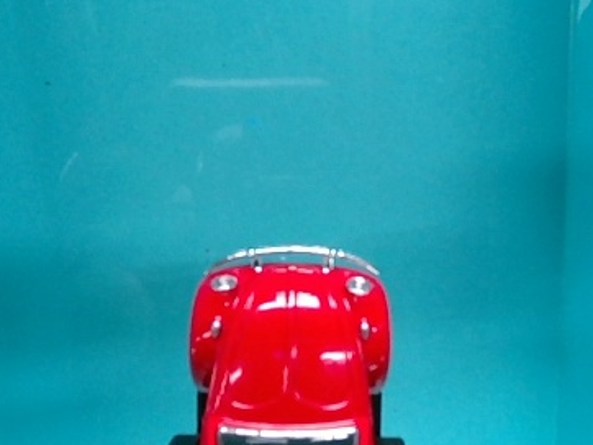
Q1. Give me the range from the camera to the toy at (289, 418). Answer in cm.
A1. approximately 12.3cm

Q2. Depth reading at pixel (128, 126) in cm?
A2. approximately 21.7cm

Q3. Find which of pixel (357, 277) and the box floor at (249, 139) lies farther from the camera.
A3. the box floor at (249, 139)

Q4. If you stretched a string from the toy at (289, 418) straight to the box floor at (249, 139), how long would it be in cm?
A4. approximately 11.8cm

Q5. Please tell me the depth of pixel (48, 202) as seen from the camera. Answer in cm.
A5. approximately 22.0cm

